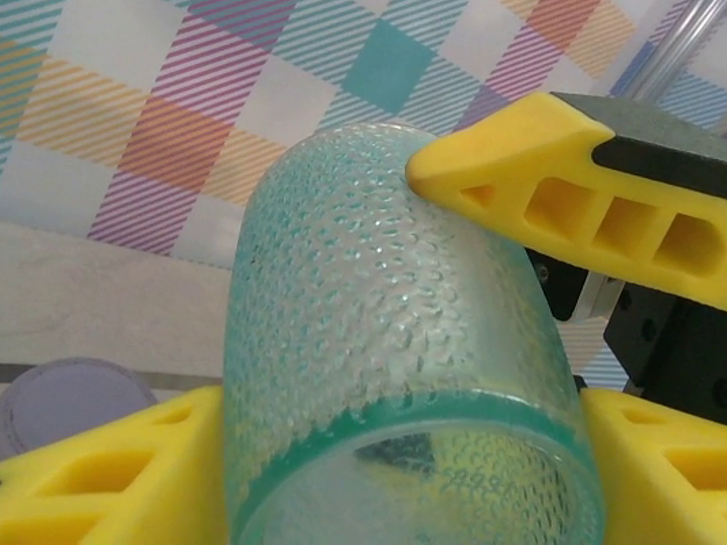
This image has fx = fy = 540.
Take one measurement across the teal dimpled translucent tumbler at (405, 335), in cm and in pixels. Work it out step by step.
True span ≈ 5.4 cm
Endpoints: (227, 335), (557, 335)
Span in pixels = 557 − 227 = 330 px
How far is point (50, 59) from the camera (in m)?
0.460
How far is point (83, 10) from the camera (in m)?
0.451
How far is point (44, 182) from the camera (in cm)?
51.1
